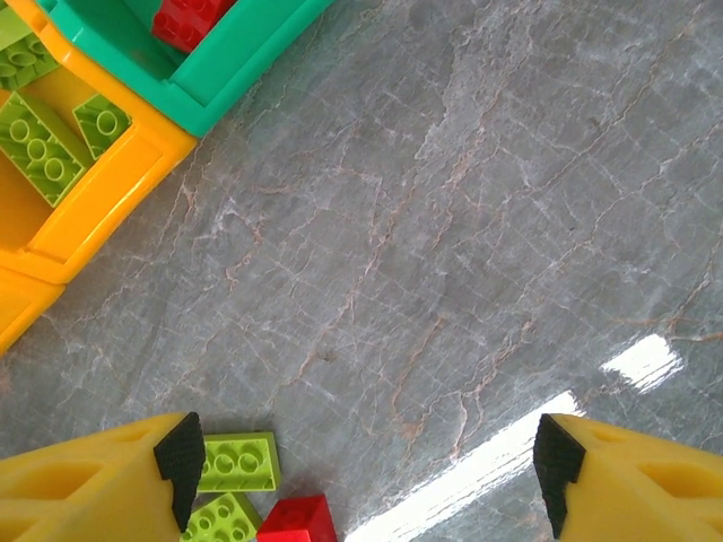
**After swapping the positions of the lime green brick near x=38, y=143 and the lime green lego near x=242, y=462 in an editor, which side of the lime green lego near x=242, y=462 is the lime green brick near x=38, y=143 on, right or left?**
right

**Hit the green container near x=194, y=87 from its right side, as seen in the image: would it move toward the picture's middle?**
no

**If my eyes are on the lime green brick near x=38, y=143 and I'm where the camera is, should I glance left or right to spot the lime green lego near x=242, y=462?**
right

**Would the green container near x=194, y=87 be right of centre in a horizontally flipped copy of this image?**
yes

